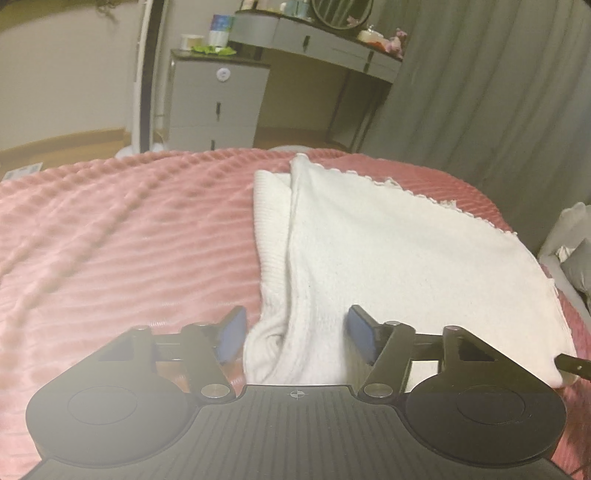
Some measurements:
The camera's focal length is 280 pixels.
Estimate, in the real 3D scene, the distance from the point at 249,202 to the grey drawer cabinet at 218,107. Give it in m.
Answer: 0.957 meters
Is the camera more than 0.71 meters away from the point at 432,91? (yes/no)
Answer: Yes
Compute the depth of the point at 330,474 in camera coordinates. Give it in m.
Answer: 0.036 meters
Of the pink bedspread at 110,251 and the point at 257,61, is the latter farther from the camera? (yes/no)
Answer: Yes
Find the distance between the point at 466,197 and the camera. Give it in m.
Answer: 0.435 meters
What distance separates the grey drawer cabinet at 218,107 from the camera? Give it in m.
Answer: 1.010 meters
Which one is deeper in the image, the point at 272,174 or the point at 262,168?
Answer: The point at 262,168
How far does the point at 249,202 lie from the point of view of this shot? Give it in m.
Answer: 0.252 meters
